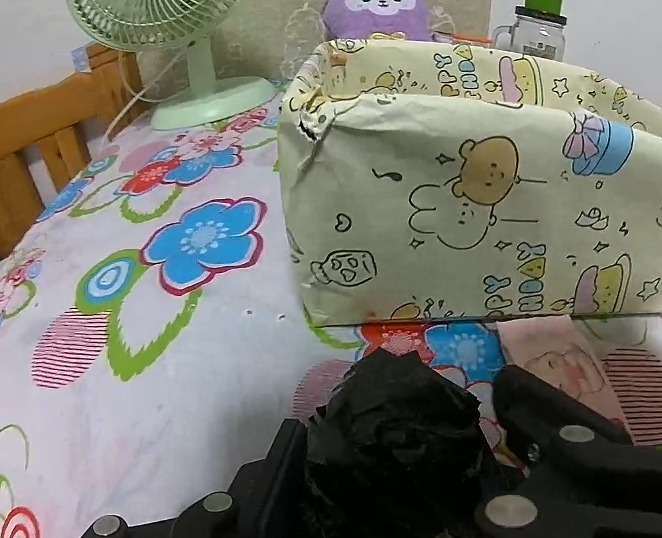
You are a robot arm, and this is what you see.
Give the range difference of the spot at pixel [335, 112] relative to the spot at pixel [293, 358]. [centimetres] -6 cm
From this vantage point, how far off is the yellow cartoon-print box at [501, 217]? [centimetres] 12 cm
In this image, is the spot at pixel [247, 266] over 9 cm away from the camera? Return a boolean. true
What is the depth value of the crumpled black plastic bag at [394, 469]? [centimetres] 7 cm
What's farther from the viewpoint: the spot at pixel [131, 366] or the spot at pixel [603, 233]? the spot at pixel [131, 366]
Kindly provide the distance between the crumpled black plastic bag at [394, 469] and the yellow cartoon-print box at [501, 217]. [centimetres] 9 cm
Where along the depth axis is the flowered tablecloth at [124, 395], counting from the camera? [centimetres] 15 cm
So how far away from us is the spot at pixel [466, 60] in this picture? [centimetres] 22 cm
